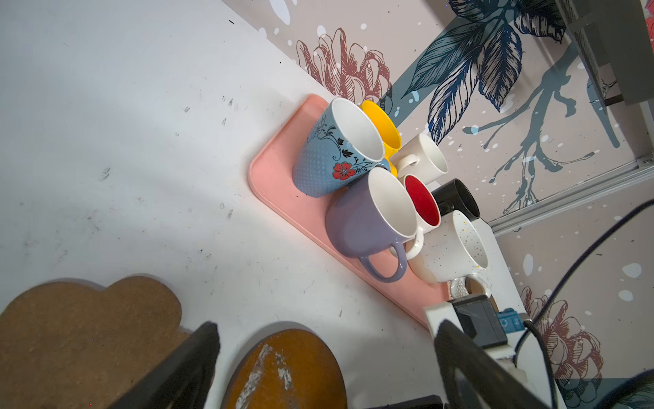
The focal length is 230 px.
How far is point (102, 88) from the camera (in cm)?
21.1
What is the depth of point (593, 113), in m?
0.549
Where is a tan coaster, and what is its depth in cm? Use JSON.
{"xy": [287, 375], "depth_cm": 18.8}
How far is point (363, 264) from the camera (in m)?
0.284
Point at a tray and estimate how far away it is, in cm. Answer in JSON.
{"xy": [303, 210], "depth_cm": 29.3}
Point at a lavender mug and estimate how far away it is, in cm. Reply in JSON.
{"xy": [371, 222], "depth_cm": 24.8}
